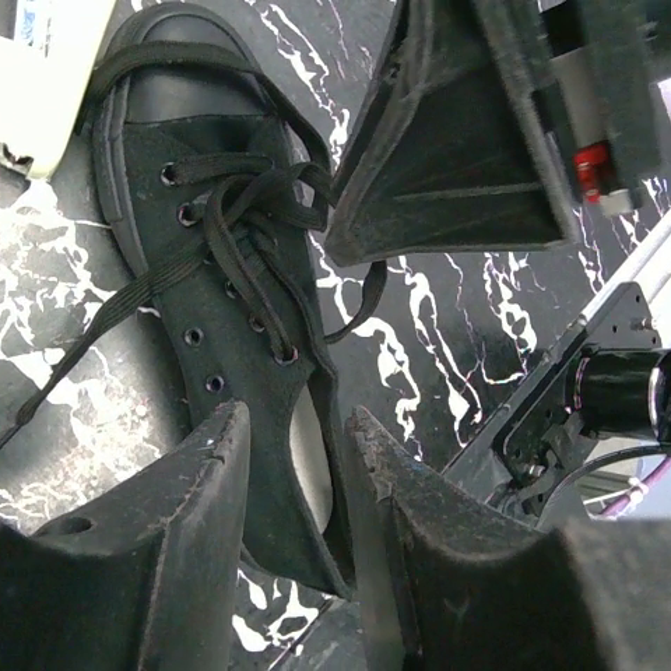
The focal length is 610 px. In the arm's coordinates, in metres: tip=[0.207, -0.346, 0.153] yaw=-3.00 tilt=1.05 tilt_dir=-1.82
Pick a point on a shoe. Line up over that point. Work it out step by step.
Shoe: pixel (208, 217)
Where the gripper would land: (124, 395)
Offset right in the picture ≈ 0.015 m
Offset up in the picture ≈ 0.068 m
Picture right, in the arm's axes = (cos(yaw), sin(yaw)) = (cos(-3.00), sin(-3.00)) = (-0.990, -0.141)
Picture up, in the arm's axes = (-sin(yaw), cos(yaw)) = (0.141, -0.990)
Move = offset right × picture right + offset up × picture up = 0.015 × (-0.990, -0.141) + 0.068 × (0.141, -0.990) = (-0.005, -0.069) m
New position = tip + move = (0.207, -0.346) + (-0.005, -0.069) = (0.202, -0.415) m
Distance to move = √((-0.005)² + (-0.069)²) = 0.069 m
Lined up already (within 0.02 m)? 0.069 ≥ 0.02, so no
